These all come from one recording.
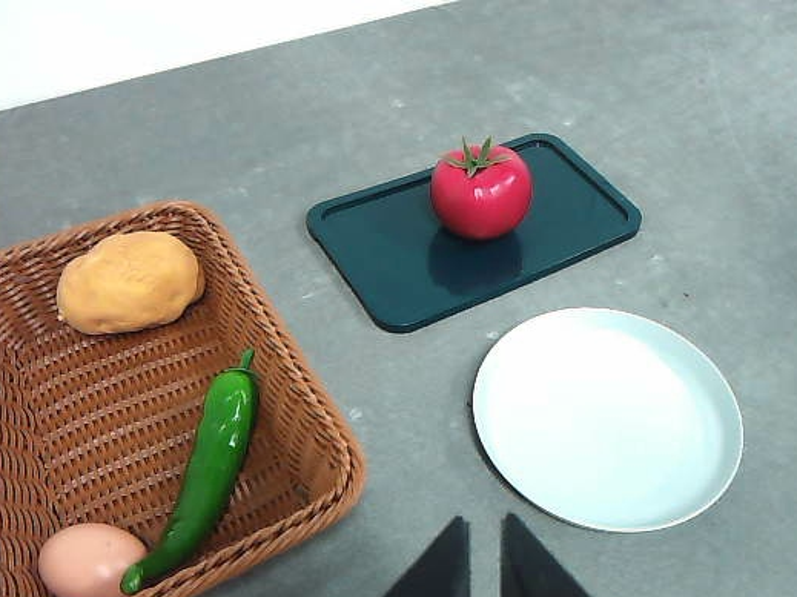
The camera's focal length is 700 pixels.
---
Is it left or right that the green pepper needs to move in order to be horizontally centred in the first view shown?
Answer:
right
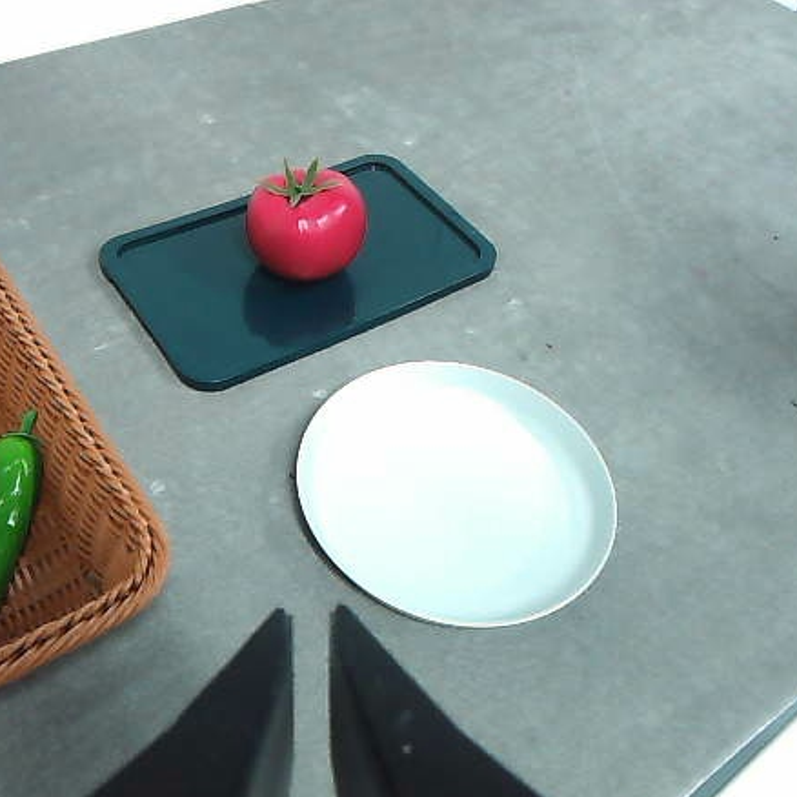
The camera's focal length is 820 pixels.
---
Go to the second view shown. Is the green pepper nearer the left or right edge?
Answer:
left
